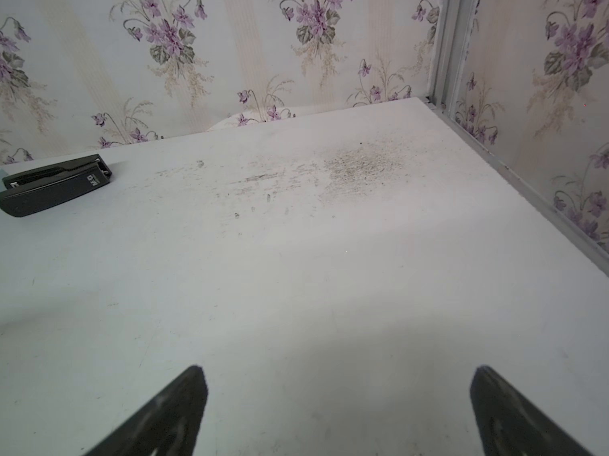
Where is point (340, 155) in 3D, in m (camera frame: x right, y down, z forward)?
(0.050, -0.090, 0.356)

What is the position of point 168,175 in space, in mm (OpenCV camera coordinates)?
(-176, -65, 378)

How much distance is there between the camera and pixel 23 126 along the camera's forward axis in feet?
1.642

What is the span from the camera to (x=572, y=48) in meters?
0.250

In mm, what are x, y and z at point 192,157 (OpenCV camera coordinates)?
(-156, -94, 404)

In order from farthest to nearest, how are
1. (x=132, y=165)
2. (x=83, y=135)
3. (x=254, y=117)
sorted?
(x=83, y=135), (x=254, y=117), (x=132, y=165)

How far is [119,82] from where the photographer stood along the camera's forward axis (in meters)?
0.475

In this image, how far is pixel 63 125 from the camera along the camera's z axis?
504 millimetres

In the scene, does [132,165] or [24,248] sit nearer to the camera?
[24,248]

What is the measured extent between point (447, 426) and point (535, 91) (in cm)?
36.1

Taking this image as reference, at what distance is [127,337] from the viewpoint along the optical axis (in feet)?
0.722

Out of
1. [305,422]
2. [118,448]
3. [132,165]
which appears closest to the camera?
[118,448]

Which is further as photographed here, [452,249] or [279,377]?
[452,249]

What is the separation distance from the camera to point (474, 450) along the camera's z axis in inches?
5.36

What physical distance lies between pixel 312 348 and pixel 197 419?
0.346 feet

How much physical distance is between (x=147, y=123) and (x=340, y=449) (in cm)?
55.2

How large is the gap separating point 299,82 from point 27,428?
1.650 feet

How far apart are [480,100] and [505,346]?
370 mm

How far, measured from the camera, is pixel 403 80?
0.501m

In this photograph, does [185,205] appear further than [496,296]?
Yes

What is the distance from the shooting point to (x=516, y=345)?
0.165 meters

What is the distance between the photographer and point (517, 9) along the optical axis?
0.996 feet

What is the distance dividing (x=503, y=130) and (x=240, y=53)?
0.425 m
